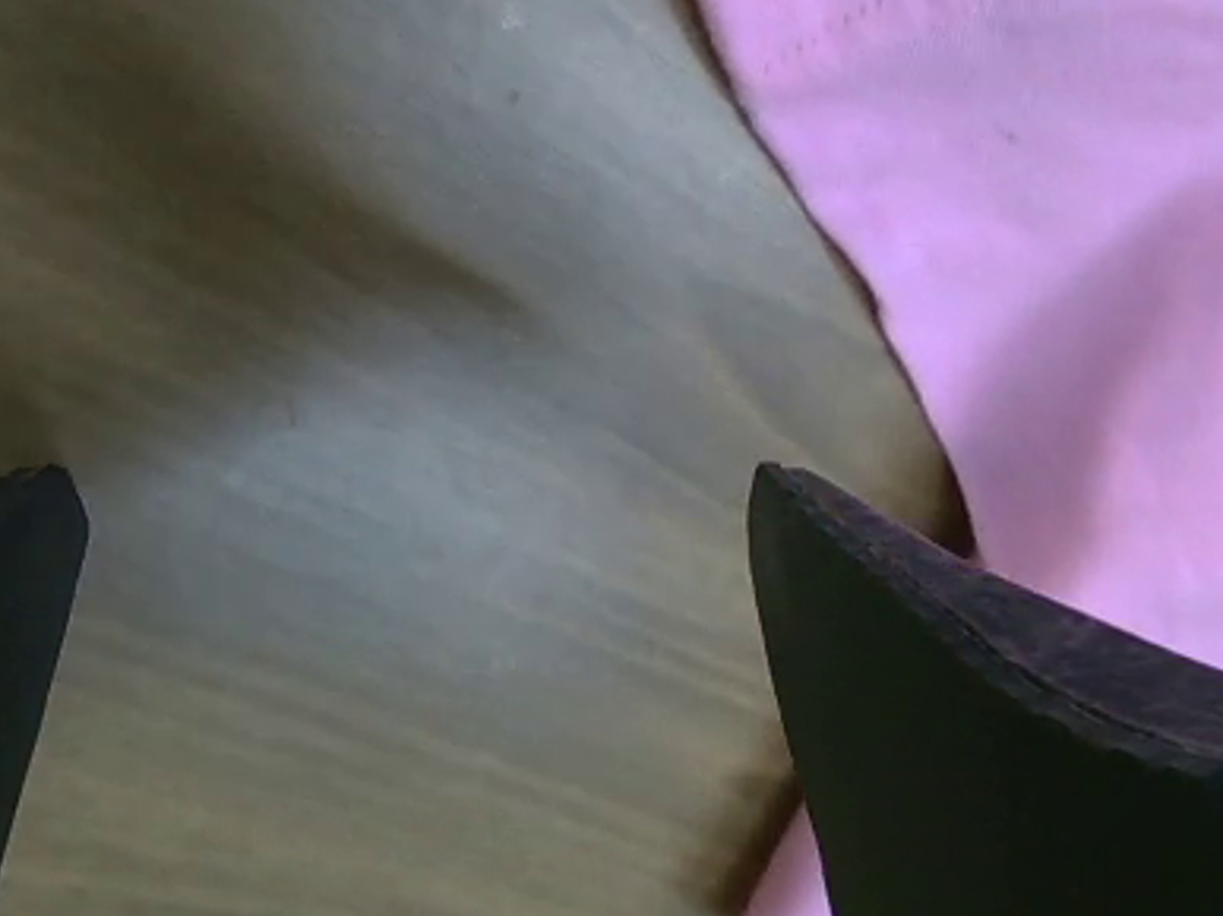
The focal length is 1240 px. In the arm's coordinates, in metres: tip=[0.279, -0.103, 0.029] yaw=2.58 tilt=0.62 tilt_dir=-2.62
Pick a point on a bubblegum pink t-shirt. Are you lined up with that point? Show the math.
Bubblegum pink t-shirt: at (1107, 86)
Spot straight below the gripper: (369, 431)
Error right in the picture ~ 0.113 m
Error up in the picture ~ 0.042 m
Picture right, in the arm's axes = (cos(yaw), sin(yaw)) = (cos(2.58), sin(2.58)) = (-0.846, 0.533)
Picture up, in the arm's axes = (-sin(yaw), cos(yaw)) = (-0.533, -0.846)
Move = error right * picture right + error up * picture up = 0.113 * (-0.846, 0.533) + 0.042 * (-0.533, -0.846) = (-0.118, 0.025) m
Goal = tip + move = (0.279, -0.103) + (-0.118, 0.025) = (0.161, -0.078) m
Distance to move = sqrt((-0.118)**2 + 0.025**2) = 0.121 m
Lined up (within 0.02 m)? 0.121 >= 0.02, so no
